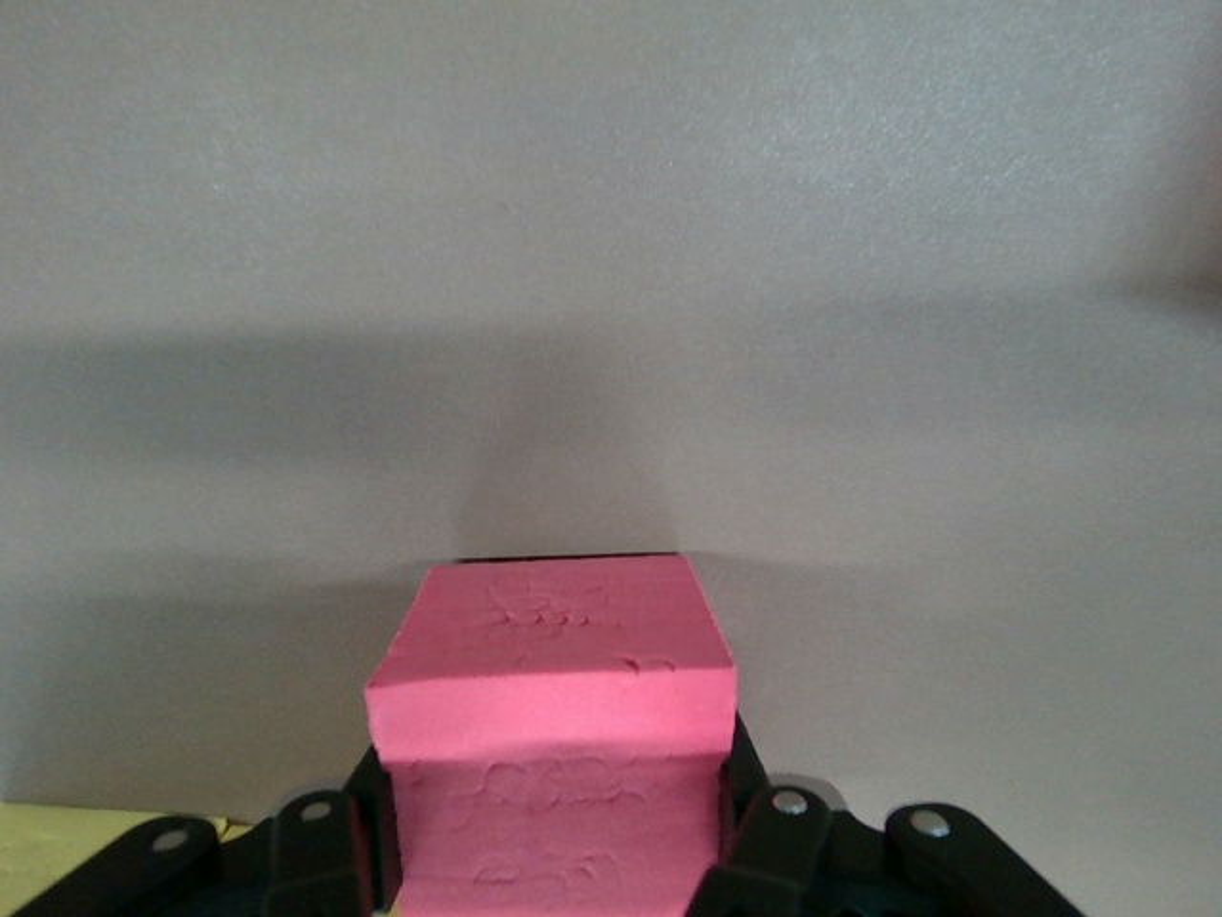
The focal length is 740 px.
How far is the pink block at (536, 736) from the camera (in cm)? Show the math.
True span ≈ 6.0 cm
Endpoints: (373, 739), (732, 734)
Span in pixels = √((732 - 373)² + (739 - 734)²) = 359 px
Depth = focal length · true span / span in pixels = 740 · 6.0 / 359 = 12.4 cm
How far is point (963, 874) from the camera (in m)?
0.095
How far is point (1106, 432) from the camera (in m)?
0.174
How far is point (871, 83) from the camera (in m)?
0.155
